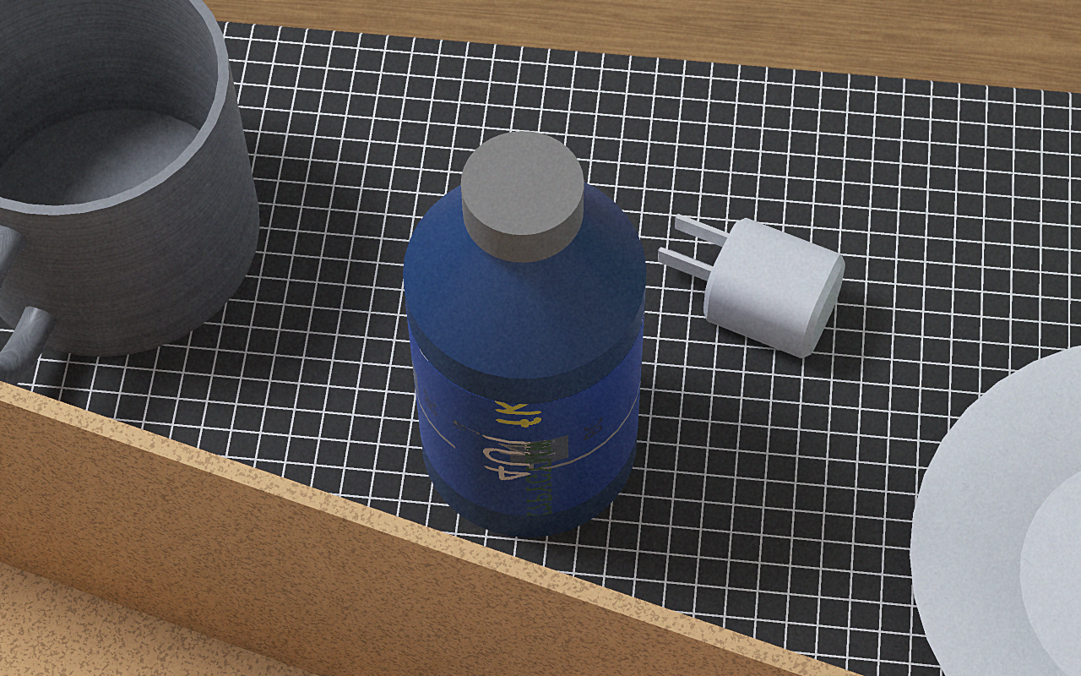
Q1. Can you tell how far the spot at pixel [574, 427] is from the camera (m)? A rough figure will do.
A1. 0.65

Q2. So how far away from us is the bottle located at [526, 340] in this picture (m)? A rough figure will do.
A2. 0.62

Q3. What's the depth of the charger located at [764, 283] in this frame (m)? A rough figure will do.
A3. 0.71

Q4. Say which is nearer to the lens: the spot at pixel [931, 2] or the spot at pixel [815, 262].
A4. spot at pixel [815, 262]

Q5. Report the depth value at the spot at pixel [558, 228]. (in m) A rough figure will do.
A5. 0.59

Q6. Range to the spot at pixel [161, 33] (m)? A rough figure will do.
A6. 0.73

Q7. what is distance of the spot at pixel [1020, 657] to the camera
(in m) A rough figure will do.
A7. 0.68

